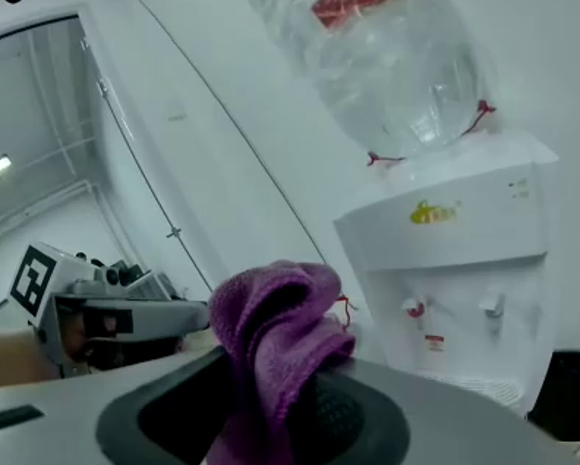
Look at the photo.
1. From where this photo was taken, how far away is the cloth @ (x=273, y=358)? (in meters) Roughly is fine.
0.08 meters
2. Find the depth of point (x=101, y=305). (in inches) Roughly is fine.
5 inches
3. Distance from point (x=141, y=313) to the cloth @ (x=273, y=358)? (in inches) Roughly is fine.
5 inches
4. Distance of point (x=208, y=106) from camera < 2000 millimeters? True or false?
true
